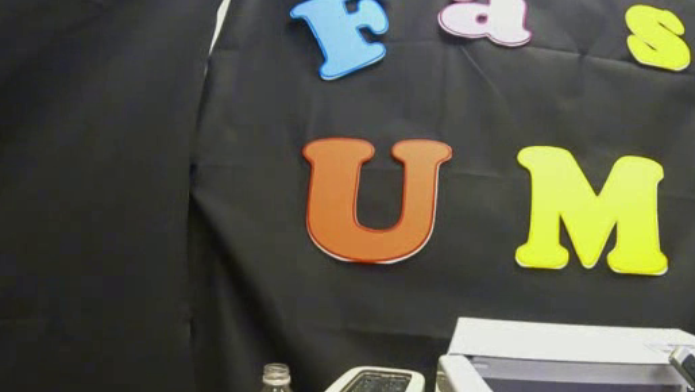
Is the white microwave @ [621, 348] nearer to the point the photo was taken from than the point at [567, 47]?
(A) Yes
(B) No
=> A
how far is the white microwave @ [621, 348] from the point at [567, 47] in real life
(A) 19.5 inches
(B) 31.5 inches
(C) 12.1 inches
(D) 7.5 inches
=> B
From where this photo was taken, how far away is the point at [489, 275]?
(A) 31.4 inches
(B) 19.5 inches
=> A
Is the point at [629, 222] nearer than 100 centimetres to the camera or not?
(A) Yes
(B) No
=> A
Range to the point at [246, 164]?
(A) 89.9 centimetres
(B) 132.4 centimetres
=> A
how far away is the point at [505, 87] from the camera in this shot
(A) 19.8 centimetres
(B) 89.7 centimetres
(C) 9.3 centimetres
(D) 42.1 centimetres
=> B
